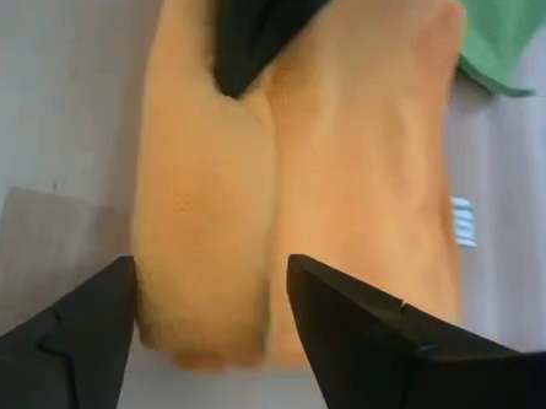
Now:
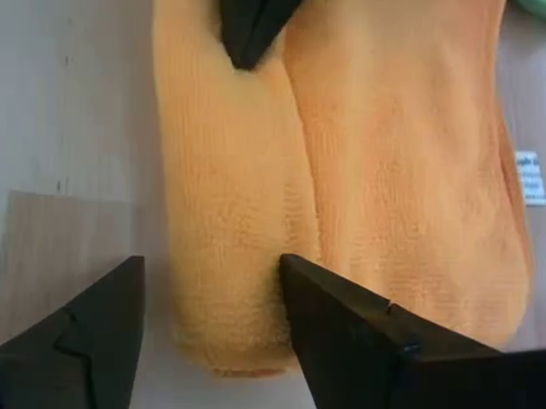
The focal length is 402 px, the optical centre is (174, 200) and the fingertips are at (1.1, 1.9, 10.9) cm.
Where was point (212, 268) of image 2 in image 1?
[186, 273]
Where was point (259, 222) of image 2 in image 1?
[232, 236]
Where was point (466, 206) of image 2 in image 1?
[409, 240]
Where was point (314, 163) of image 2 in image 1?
[284, 190]
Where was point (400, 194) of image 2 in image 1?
[354, 224]
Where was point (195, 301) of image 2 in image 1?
[170, 302]
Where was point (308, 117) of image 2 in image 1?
[283, 147]
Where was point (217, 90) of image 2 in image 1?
[204, 110]
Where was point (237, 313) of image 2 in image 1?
[206, 315]
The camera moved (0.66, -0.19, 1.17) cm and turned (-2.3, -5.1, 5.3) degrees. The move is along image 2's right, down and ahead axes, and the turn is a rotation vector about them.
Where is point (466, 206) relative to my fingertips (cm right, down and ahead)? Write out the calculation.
In image 1: (409, 240)
Lens distortion: small
Corrected for the turn = (409, 240) rotated by (2.3, 5.1, -5.3) degrees = (461, 201)
Disparity in x = 461 - 466 = -5 px, too small to triangulate
Estimated depth ≈ 14.3 cm
Right of the camera = (x - centre x) * depth / focal length = (466 - 174) * 14.3 / 402 = 10.4 cm
Down from the camera = (y - centre y) * depth / focal length = (206 - 200) * 14.3 / 402 = 0.2 cm
Offset = (right, down, depth) - fingertips = (10.4, 0.2, 14.3) - (1.1, 1.9, 10.9) = (9.3, -1.7, 3.4) cm
Between the fingers? no
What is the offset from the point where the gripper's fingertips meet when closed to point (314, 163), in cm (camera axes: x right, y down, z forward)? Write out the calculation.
In image 1: (284, 190)
Lens distortion: small
Corrected for the turn = (284, 190) rotated by (2.3, 5.1, -5.3) degrees = (322, 161)
Disparity in x = 322 - 314 = 8 px, too small to triangulate
Estimated depth ≈ 13.0 cm
Right of the camera = (x - centre x) * depth / focal length = (314 - 174) * 13.0 / 402 = 4.5 cm
Down from the camera = (y - centre y) * depth / focal length = (163 - 200) * 13.0 / 402 = -1.2 cm
Offset = (right, down, depth) - fingertips = (4.5, -1.2, 13.0) - (1.1, 1.9, 10.9) = (3.4, -3.1, 2.1) cm
Between the fingers? no
